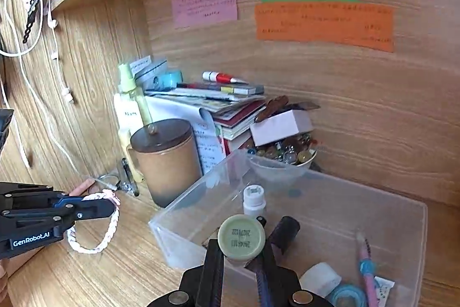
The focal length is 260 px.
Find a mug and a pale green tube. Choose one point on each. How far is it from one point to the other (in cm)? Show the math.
Mug: at (166, 163), depth ~ 33.2 cm
Pale green tube: at (241, 238), depth ~ 11.5 cm
Offset in the image plane ~ 10.8 cm
Depth offset = 33.2 - 11.5 = 21.7 cm
Distance = sqrt(offset in the image plane**2 + depth offset**2) = sqrt(10.8**2 + 21.7**2) = 24.2 cm
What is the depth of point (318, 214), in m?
0.333
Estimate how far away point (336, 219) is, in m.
0.316
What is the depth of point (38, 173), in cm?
36.5
